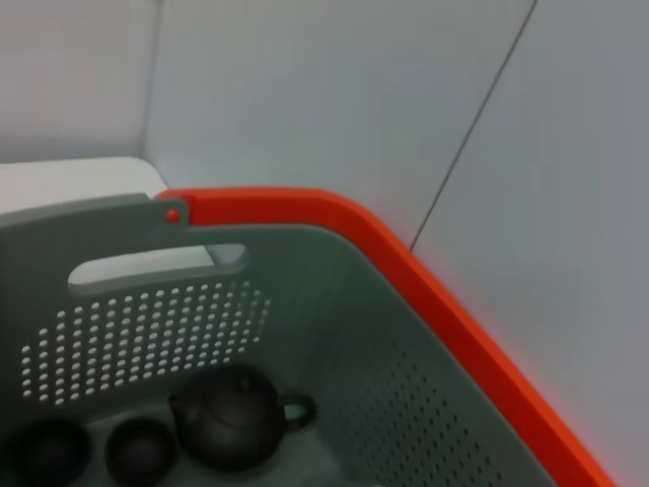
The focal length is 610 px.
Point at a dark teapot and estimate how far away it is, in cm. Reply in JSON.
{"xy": [238, 418], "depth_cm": 42.3}
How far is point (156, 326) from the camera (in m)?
0.42
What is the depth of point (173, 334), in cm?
42.9
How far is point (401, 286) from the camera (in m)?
0.38
